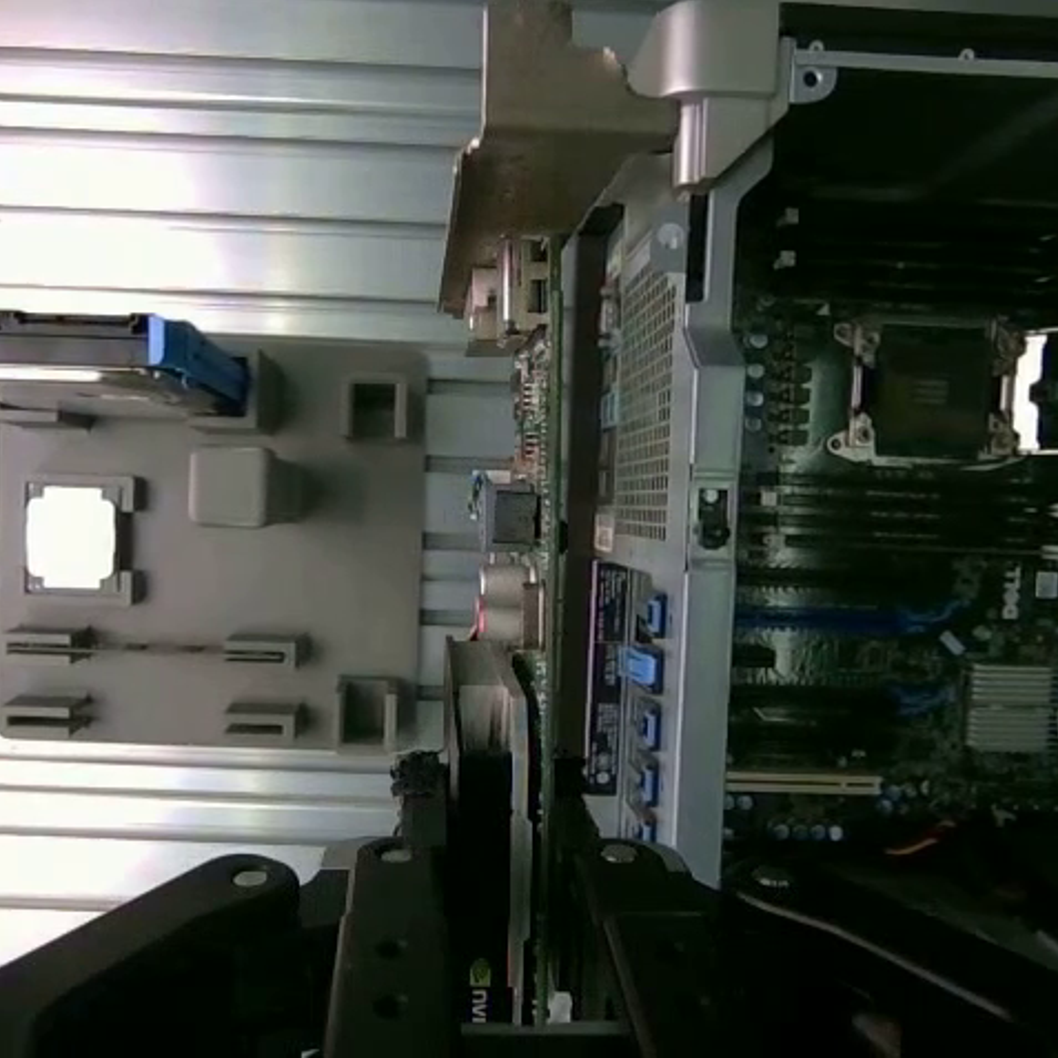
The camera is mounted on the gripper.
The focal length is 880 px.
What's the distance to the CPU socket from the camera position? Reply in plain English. Approximately 43.2 centimetres.
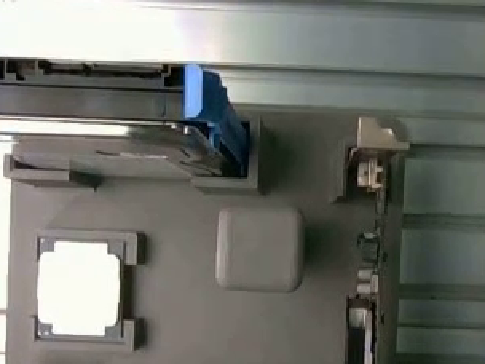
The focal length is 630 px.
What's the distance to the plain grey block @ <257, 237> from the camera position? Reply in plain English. Approximately 21.0 centimetres.
